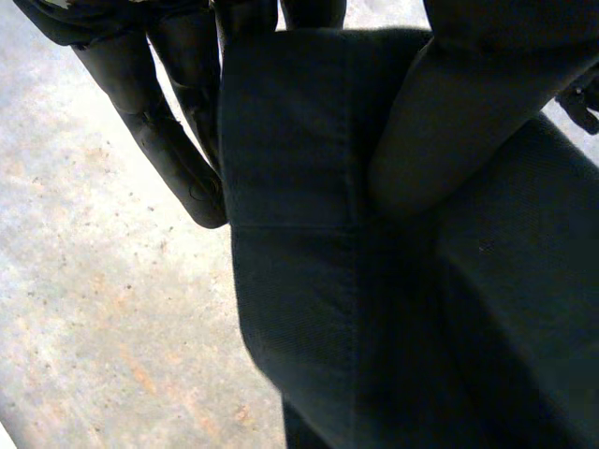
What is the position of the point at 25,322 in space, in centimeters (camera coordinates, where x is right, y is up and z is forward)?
(-51.4, -17.7, 68.1)

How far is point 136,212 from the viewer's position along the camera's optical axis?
748 mm

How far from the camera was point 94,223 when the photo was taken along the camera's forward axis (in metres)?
0.733

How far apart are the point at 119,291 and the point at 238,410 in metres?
0.322

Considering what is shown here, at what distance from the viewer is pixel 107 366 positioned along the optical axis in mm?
679

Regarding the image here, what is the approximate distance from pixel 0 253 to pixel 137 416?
0.410 metres

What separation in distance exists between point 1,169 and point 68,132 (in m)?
0.145

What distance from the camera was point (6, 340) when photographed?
670 millimetres

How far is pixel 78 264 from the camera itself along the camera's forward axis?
0.714 metres

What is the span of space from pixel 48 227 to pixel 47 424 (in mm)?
360

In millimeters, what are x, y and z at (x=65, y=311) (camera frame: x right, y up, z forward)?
(-449, -159, 695)

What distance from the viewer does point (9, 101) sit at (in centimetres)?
76.7

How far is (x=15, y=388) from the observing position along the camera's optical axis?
0.655 meters

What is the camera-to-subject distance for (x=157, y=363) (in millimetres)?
689
